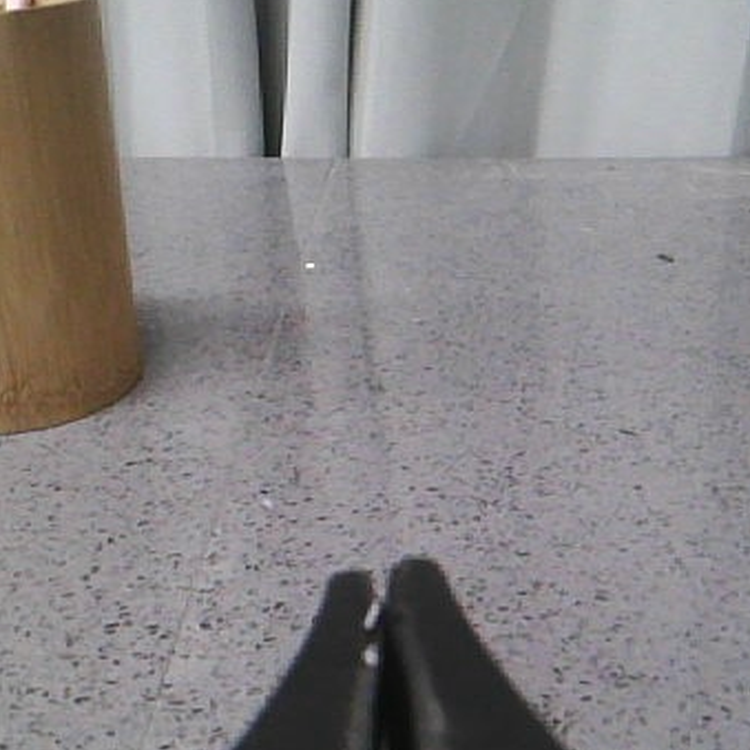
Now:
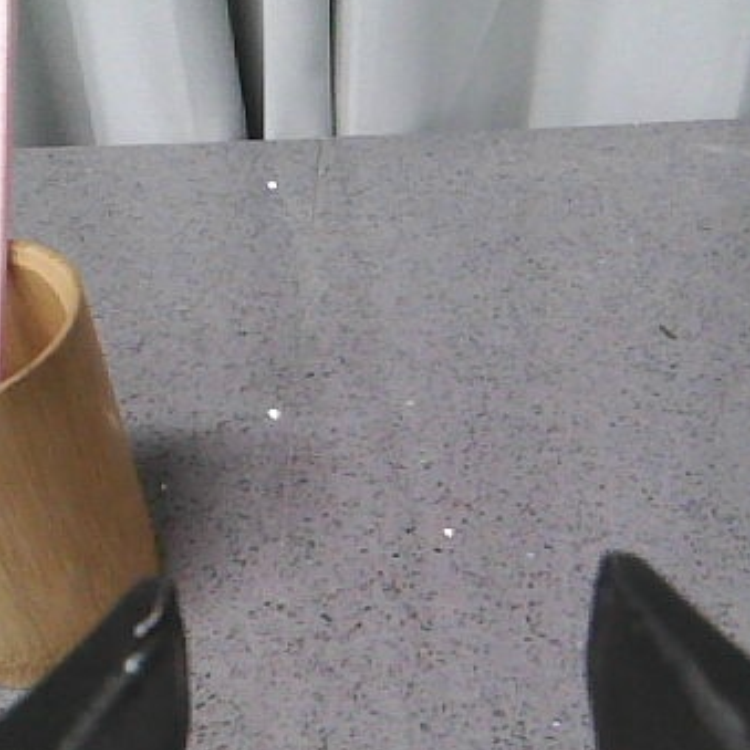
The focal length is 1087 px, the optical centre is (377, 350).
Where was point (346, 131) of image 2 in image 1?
[359, 154]
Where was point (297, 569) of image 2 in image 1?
[281, 375]
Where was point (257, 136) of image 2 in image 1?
[274, 155]
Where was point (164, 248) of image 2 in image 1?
[176, 206]
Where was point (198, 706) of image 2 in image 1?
[165, 449]
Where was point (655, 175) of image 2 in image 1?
[653, 180]
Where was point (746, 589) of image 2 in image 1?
[749, 396]
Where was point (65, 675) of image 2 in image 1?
on the gripper
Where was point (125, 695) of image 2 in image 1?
on the gripper
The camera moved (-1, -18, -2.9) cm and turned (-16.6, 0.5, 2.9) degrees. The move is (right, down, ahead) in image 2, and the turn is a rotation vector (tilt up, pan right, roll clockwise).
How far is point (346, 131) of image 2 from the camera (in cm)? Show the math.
In image 1: (359, 154)
Lens distortion: small
With the camera's turn undone = (359, 154) rotated by (16.6, -0.5, -2.9) degrees = (328, -198)
Shift in y = -198 - 131 = -329 px
Pixels from centre = -198 - 350 = -548 px
Depth = (focal length * move down - pixels from centre * move ahead) / shift = (1087 * (-18) - (-548) * (-2.9)) / (-329) = (-19566 - 1589.2) / (-329) = -21155.2 / (-329) = 64.3 cm
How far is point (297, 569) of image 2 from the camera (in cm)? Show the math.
In image 1: (281, 375)
Lens distortion: small
With the camera's turn undone = (281, 375) rotated by (16.6, -0.5, -2.9) degrees = (261, 58)
Shift in y = 58 - 569 = -511 px
Pixels from centre = 58 - 350 = -292 px
Depth = (focal length * move down - pixels from centre * move ahead) / shift = (1087 * (-18) - (-292) * (-2.9)) / (-511) = (-19566 - 846.8) / (-511) = -20412.8 / (-511) = 39.9 cm
